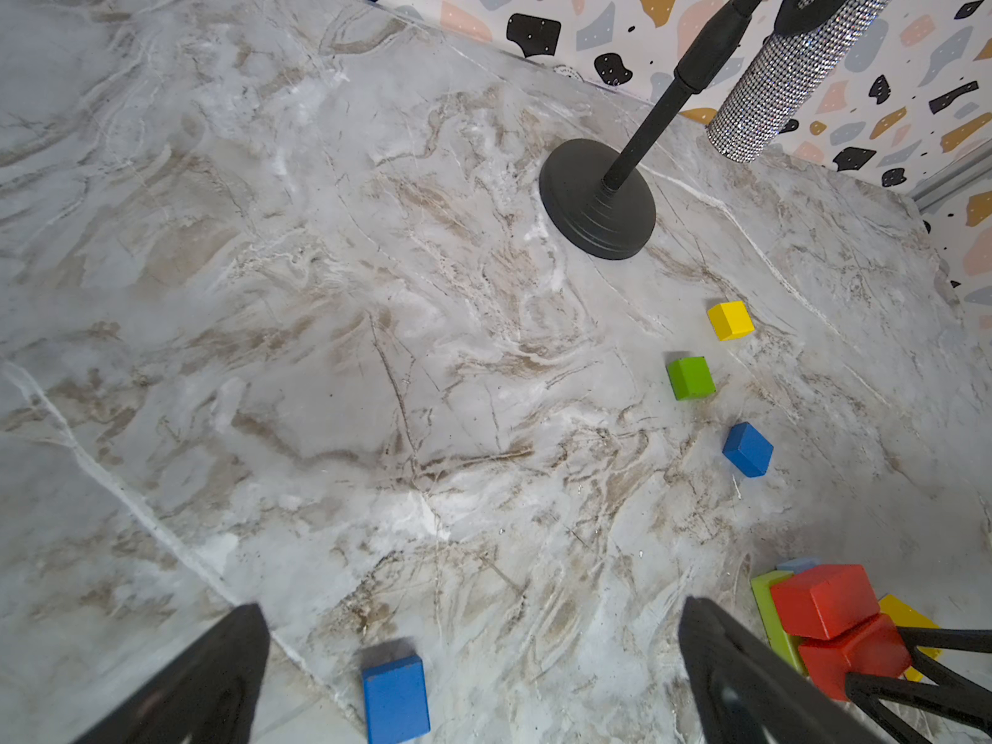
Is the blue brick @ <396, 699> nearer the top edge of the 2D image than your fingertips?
No.
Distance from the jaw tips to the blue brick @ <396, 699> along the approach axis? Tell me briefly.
Around 60 mm forward.
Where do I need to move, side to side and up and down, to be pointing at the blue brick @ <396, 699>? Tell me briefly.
38 mm to the left and 130 mm down should do it.
